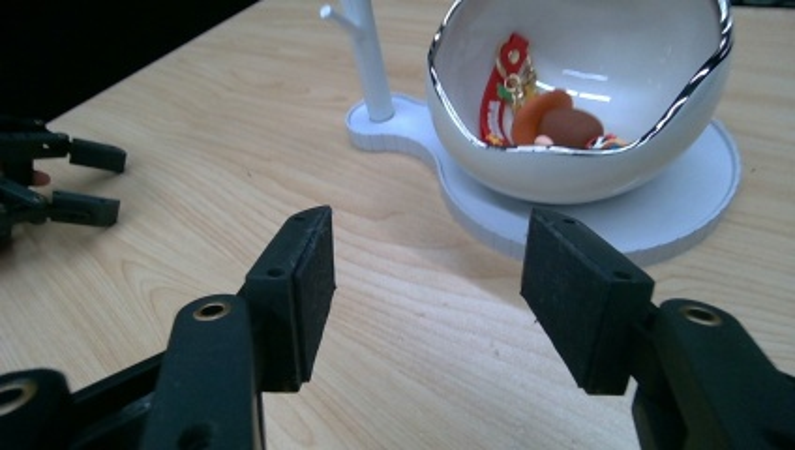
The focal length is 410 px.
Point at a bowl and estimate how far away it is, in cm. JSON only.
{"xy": [632, 53], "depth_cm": 22.4}
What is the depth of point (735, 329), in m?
0.064
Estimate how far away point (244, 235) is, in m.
0.279
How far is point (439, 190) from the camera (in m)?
0.271
